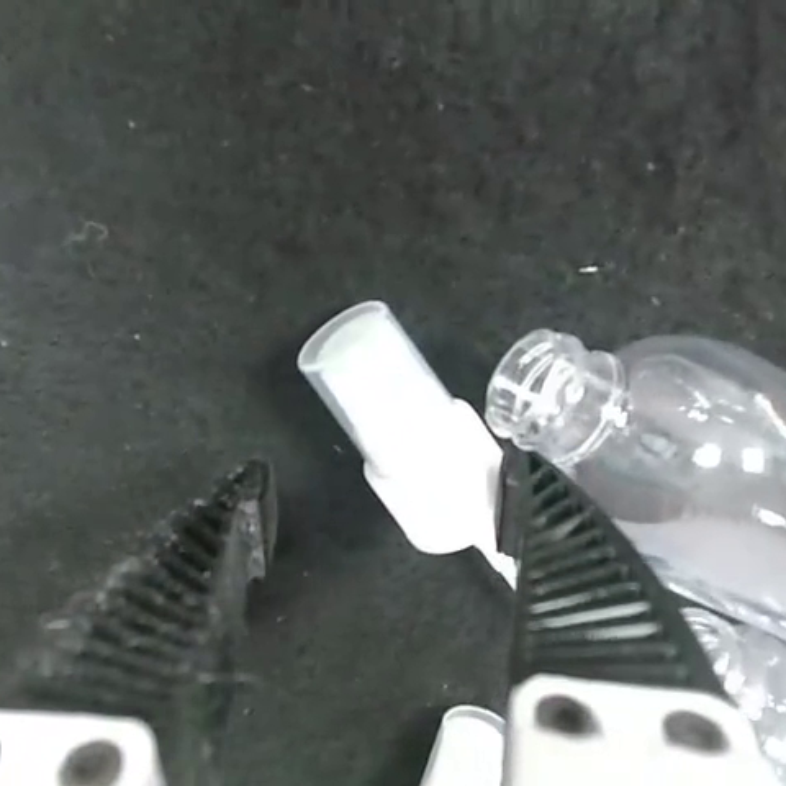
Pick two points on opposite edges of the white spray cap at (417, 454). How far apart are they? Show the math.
Actual size ≈ 2.3 cm
Endpoints: (370, 486), (476, 415)
Apparent size = √((476 - 370)² + (486 - 415)²) = 128 px
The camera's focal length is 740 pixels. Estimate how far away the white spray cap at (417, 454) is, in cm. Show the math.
Depth = focal length × actual size / apparent size = 740 × 2.3 / 128 = 13.3 cm
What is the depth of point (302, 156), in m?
0.119
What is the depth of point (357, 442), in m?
0.132
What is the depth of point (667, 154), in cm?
12.8
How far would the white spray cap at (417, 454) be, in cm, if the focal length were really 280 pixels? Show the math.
Depth = focal length × actual size / apparent size = 280 × 2.3 / 128 = 5.0 cm
